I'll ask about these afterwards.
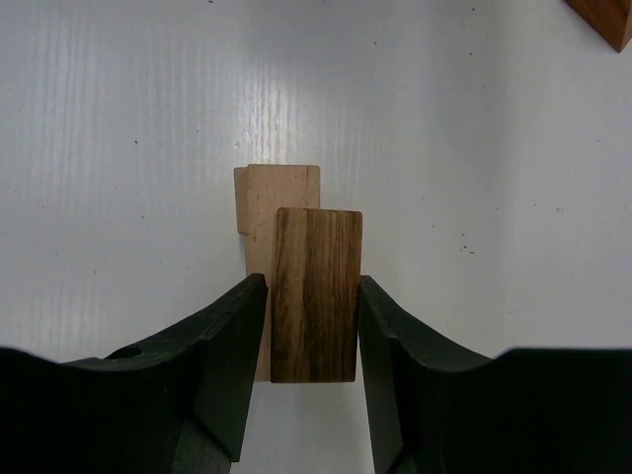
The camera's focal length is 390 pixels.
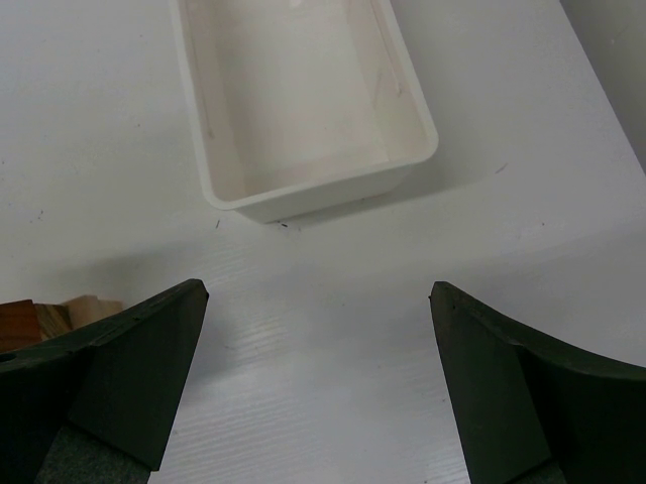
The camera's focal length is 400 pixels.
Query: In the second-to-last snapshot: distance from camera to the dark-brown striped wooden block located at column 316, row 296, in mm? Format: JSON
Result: {"estimate_mm": 130}
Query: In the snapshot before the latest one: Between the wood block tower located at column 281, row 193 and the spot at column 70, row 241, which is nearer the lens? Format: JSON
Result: {"estimate": "wood block tower located at column 281, row 193"}
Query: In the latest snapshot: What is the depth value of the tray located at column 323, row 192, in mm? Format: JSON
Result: {"estimate_mm": 260}
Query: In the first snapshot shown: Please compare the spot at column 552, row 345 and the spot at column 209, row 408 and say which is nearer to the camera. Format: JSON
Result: {"estimate": "spot at column 209, row 408"}
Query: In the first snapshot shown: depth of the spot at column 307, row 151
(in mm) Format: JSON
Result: {"estimate_mm": 204}
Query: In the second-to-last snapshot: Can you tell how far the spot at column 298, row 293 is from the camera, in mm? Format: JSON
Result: {"estimate_mm": 130}
